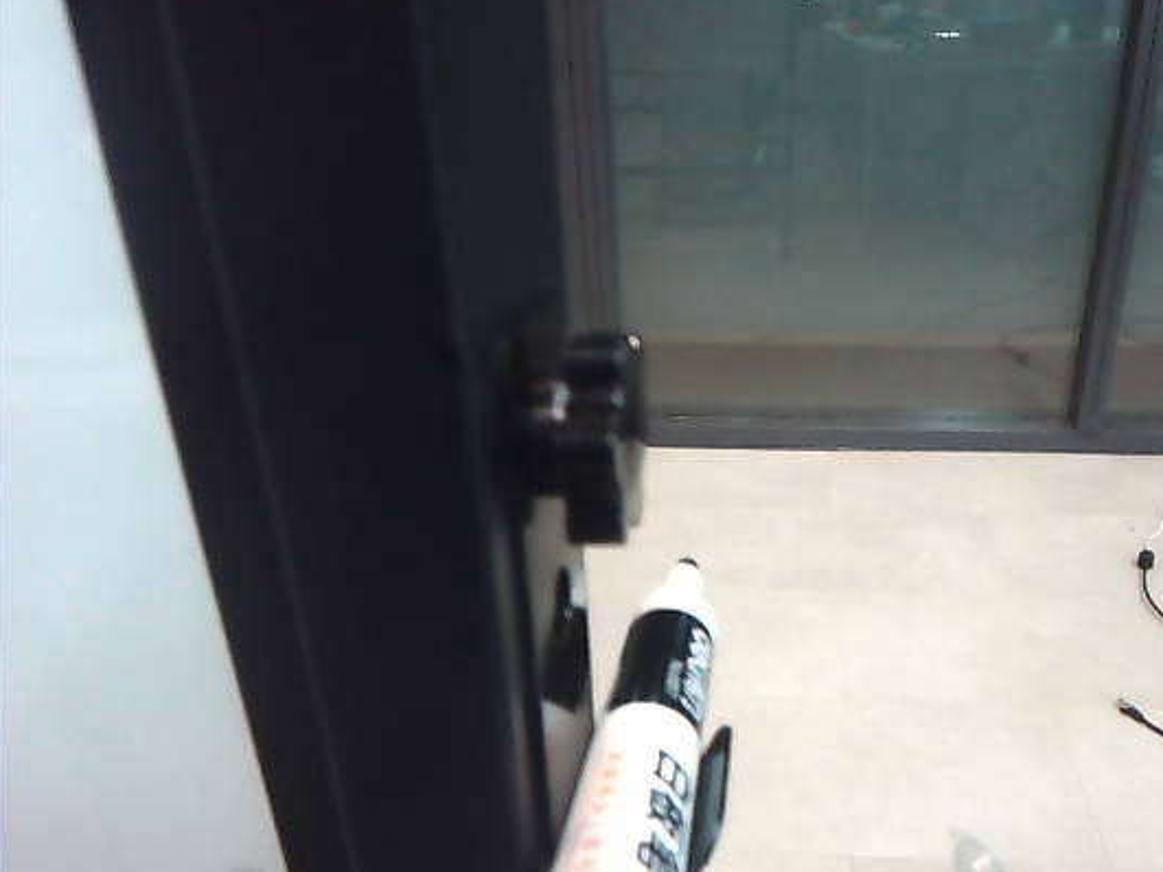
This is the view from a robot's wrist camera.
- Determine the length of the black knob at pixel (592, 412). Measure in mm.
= 21
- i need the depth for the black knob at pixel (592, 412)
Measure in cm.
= 9.7
